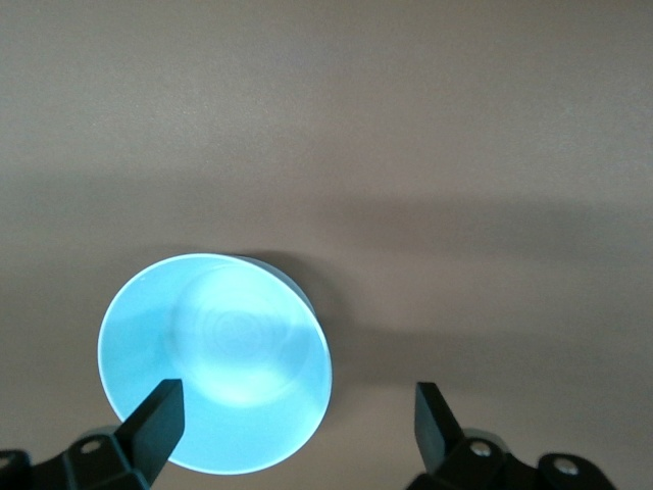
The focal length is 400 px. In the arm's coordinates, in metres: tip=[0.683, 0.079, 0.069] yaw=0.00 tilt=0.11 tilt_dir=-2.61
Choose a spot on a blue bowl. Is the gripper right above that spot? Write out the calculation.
Blue bowl: pixel (222, 324)
Going straight down, the gripper lands at: (318, 334)
Offset right in the image: about -0.057 m
Offset up in the image: about 0.003 m
Image right, in the arm's axes = (cos(yaw), sin(yaw)) = (cos(0.00), sin(0.00)) = (1.000, 0.000)
Image up, in the arm's axes = (-sin(yaw), cos(yaw)) = (0.000, 1.000)
Move = offset right * image right + offset up * image up = -0.057 * (1.000, 0.000) + 0.003 * (0.000, 1.000) = (-0.057, 0.003) m
Goal = tip + move = (0.683, 0.079) + (-0.057, 0.003) = (0.626, 0.082) m
Distance to move = sqrt((-0.057)^2 + 0.003^2) = 0.057 m
Lined up (within 0.02 m)? 0.057 >= 0.02, so no
